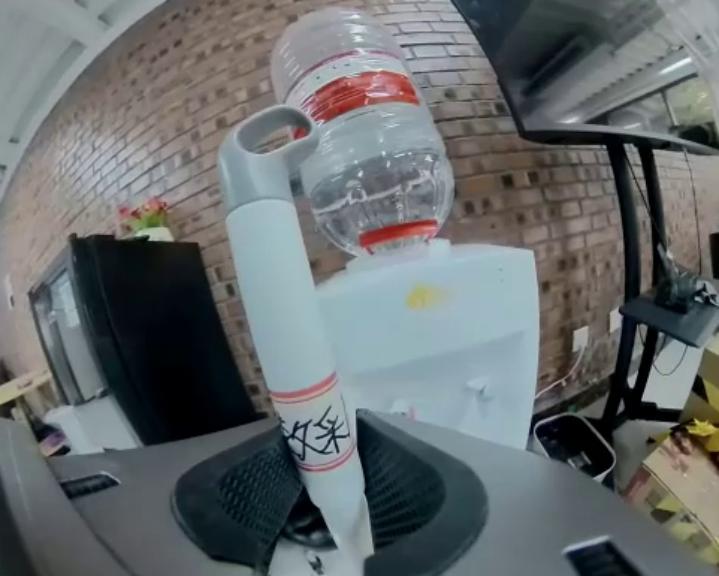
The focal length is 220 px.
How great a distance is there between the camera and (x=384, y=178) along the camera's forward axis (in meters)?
0.282

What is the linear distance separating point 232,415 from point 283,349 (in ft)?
2.488

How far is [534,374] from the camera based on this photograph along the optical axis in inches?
11.31

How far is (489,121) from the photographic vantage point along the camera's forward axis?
1.983 feet

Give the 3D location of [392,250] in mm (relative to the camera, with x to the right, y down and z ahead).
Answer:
(47, -53, 322)

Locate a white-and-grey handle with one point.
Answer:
(287, 286)

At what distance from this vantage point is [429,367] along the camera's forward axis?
10.83 inches

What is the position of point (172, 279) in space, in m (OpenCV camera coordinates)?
(-0.496, -0.026, 0.483)

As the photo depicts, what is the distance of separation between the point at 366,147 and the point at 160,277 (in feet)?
1.836

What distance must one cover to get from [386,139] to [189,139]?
770 mm

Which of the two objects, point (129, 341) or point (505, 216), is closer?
point (129, 341)

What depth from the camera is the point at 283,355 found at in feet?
0.219

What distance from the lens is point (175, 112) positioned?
54.9 centimetres

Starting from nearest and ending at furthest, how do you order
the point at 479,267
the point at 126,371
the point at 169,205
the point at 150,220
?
the point at 479,267 → the point at 126,371 → the point at 150,220 → the point at 169,205

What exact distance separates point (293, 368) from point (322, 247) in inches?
24.27

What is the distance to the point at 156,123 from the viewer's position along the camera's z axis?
0.548 m

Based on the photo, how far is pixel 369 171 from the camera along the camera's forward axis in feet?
0.916

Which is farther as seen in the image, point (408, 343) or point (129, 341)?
point (129, 341)
